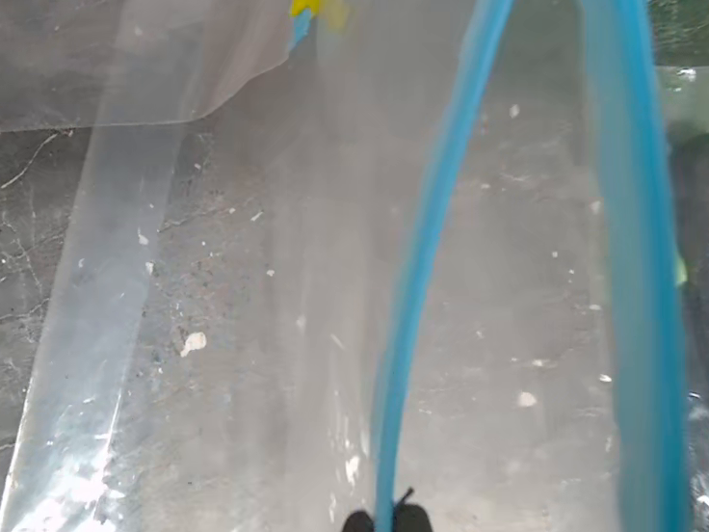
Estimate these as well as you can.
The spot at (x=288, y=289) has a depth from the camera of 0.31 meters.
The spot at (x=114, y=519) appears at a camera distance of 0.30 meters.
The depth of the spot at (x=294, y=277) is 0.31 meters.
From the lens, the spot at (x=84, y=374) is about 0.30 meters away.
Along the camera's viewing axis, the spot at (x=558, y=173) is 0.33 meters out.
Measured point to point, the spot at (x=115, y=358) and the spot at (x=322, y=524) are 0.12 meters apart.
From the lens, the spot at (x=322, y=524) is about 0.31 meters away.
